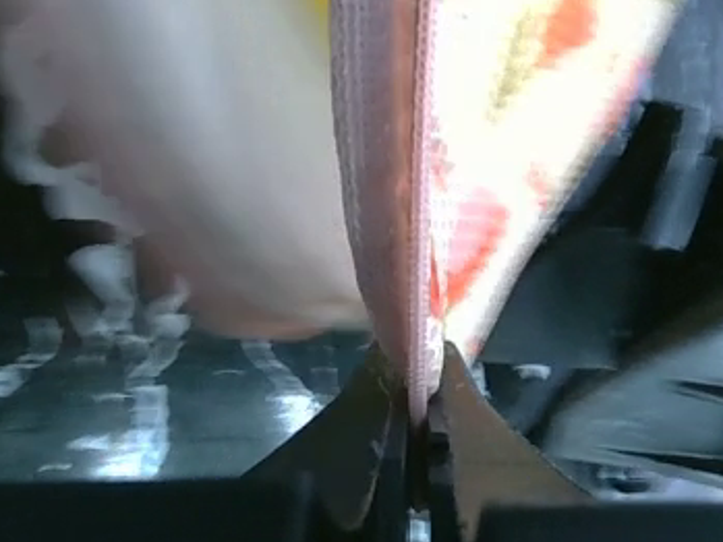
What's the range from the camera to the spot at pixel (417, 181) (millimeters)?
105 mm

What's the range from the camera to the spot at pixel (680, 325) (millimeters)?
212 mm

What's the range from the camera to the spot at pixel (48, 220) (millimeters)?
140 mm

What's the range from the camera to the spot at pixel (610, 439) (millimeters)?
208 mm

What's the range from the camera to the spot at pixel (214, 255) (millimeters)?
173 mm

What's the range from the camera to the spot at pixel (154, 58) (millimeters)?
149 mm

